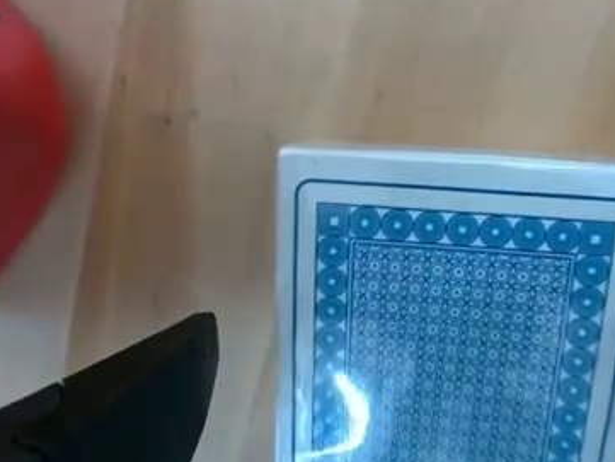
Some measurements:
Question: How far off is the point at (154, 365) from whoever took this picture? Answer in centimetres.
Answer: 8.4 centimetres

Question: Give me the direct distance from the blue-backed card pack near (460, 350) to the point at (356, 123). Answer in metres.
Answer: 0.049 metres

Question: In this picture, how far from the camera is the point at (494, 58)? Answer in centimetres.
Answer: 10.3 centimetres

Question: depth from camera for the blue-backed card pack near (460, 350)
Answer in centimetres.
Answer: 9.5 centimetres

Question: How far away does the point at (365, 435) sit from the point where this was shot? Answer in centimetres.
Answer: 10.2 centimetres

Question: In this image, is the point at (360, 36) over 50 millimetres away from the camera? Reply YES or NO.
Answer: YES

